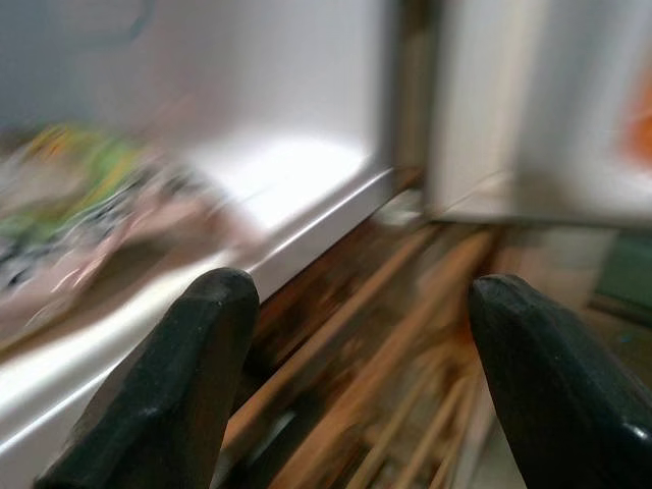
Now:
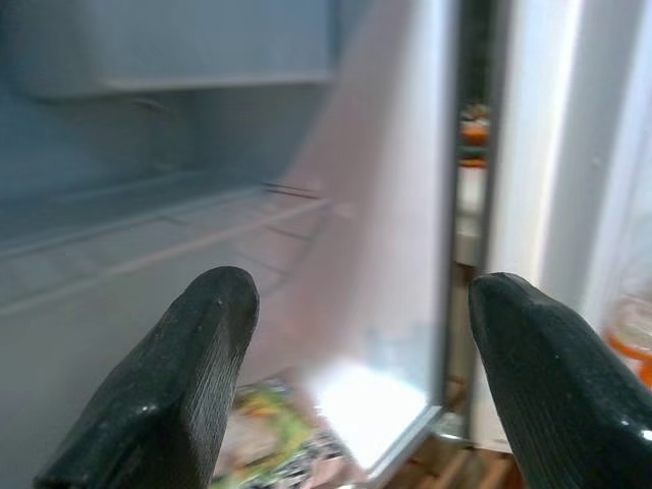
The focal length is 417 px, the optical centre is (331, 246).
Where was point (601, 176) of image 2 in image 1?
out of view
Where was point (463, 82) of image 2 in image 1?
out of view
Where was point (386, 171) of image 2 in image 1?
out of view
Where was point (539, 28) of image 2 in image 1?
out of view
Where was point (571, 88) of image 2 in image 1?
out of view
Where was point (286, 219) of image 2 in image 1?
out of view
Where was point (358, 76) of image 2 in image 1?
out of view
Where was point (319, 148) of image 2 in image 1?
out of view
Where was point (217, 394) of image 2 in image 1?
on the gripper
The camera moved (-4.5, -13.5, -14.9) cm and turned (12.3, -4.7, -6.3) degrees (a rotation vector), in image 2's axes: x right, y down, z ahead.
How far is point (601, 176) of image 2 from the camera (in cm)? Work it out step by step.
Match in image 1: out of view, so can't triangulate
Depth by eye ≈ 22.3 cm
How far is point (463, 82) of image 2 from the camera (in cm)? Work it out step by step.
Match in image 1: out of view, so can't triangulate
Depth by eye ≈ 27.5 cm
